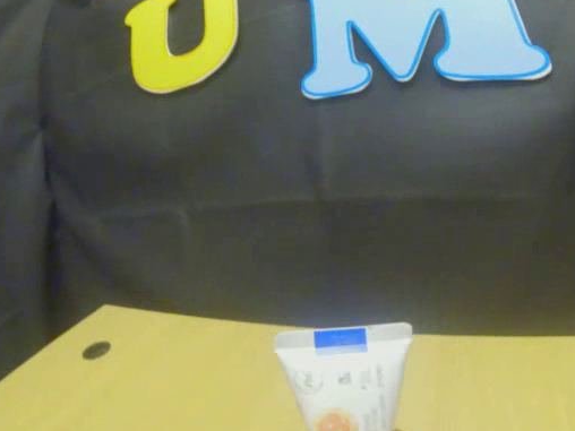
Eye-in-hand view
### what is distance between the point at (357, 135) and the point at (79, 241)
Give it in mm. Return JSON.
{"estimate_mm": 782}

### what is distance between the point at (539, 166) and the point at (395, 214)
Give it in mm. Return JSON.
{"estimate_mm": 213}

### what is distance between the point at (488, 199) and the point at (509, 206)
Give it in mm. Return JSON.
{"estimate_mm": 31}

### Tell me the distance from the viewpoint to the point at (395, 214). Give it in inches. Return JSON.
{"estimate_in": 19.4}

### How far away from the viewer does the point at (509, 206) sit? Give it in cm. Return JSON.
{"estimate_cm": 41.0}

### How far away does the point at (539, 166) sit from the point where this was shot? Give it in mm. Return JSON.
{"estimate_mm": 383}

